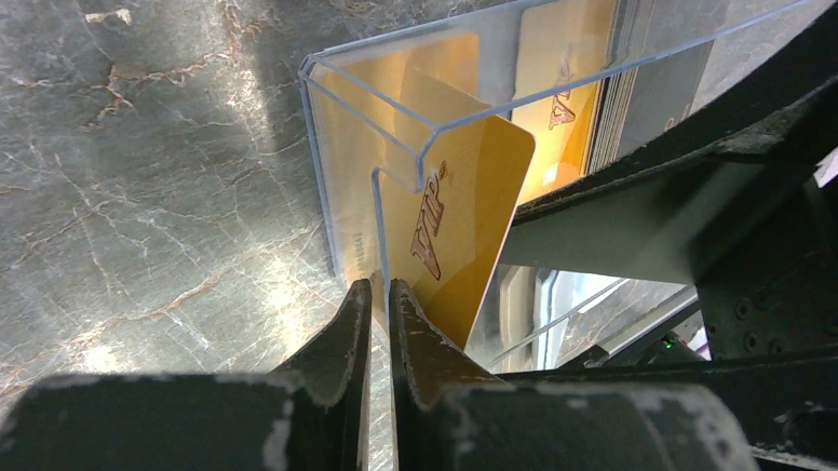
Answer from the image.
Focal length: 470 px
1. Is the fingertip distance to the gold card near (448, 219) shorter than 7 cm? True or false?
true
